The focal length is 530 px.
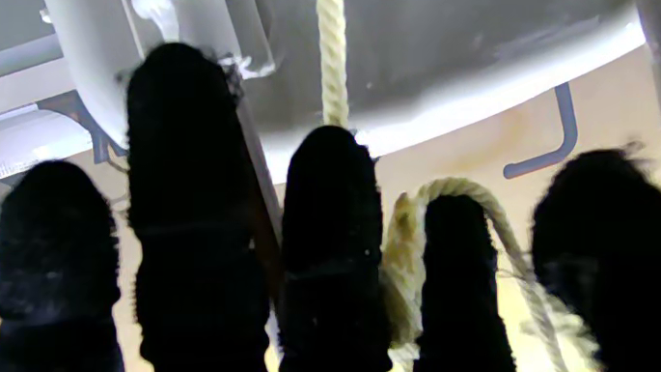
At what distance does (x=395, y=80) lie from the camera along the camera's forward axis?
0.526 ft

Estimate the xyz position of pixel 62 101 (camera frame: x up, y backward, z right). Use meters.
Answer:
(0.067, -0.404, -0.214)

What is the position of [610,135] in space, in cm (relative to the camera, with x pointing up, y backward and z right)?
(3.8, -42.8, 21.3)

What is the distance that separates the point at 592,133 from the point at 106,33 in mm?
391

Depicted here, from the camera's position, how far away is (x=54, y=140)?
0.40m

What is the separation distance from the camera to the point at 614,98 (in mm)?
429

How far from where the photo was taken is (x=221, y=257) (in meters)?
0.08

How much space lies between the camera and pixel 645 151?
1.416 ft

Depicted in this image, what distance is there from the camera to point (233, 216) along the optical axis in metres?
0.08

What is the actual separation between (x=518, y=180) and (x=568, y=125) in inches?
2.22

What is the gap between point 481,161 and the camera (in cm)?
41.9

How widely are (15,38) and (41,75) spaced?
0.04 metres

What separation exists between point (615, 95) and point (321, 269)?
0.41 m

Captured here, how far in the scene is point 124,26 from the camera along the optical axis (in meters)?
0.13

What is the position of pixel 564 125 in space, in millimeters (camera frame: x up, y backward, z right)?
(46, -423, 177)

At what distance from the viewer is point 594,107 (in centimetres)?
42.6
